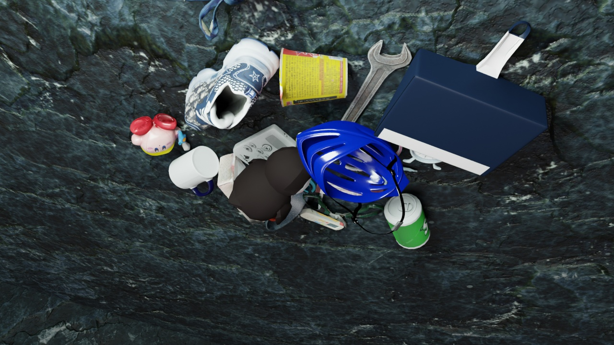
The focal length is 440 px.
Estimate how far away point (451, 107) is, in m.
0.70
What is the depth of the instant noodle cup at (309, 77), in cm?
75.8
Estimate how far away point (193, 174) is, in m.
1.01
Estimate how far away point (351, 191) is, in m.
1.05
